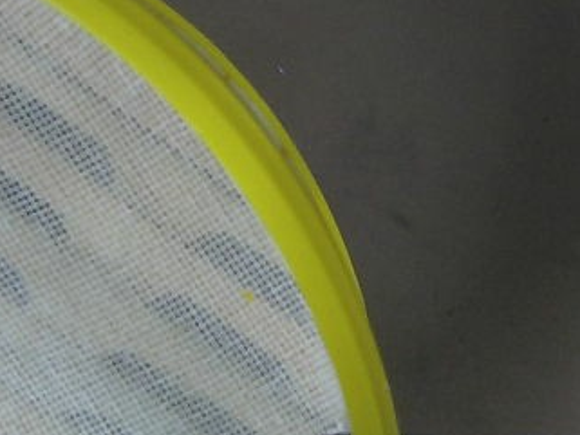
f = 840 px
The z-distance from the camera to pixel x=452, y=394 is 303 millimeters.
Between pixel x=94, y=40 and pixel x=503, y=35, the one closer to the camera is pixel x=94, y=40.
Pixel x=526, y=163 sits 288 millimeters from the camera.
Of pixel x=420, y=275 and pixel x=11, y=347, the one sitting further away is pixel x=420, y=275.
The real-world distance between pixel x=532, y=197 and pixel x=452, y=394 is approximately 76 millimeters.
